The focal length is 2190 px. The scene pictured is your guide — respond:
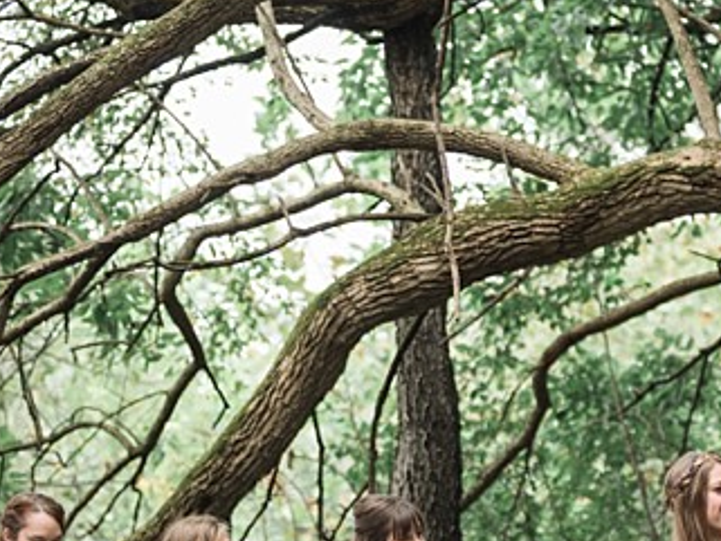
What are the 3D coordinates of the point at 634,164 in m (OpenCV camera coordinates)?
(0.93, -0.36, 7.46)

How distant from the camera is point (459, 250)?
7467mm

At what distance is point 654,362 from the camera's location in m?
12.7

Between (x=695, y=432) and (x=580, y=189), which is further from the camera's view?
(x=695, y=432)

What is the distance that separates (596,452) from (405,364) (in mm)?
2896

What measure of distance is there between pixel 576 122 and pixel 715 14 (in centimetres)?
137

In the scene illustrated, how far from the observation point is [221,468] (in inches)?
302

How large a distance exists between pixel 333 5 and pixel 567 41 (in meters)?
2.18

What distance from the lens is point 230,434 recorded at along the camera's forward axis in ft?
25.3

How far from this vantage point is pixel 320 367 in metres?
7.62

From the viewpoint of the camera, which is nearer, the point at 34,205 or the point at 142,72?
the point at 142,72

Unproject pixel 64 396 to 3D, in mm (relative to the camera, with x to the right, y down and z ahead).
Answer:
(-3067, 1302, 22685)

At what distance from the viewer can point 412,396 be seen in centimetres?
1037

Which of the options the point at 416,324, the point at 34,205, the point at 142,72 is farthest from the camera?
the point at 34,205

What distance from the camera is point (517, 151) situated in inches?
338

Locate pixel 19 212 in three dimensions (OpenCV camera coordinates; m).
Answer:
(-1.67, -0.28, 10.72)

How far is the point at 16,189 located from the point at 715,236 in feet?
61.5

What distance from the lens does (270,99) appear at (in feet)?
47.5

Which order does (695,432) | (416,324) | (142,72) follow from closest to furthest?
1. (142,72)
2. (416,324)
3. (695,432)

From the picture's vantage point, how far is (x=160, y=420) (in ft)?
32.0

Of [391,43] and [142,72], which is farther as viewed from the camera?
[391,43]

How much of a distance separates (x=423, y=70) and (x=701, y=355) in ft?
7.18

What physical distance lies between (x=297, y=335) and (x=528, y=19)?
15.4ft
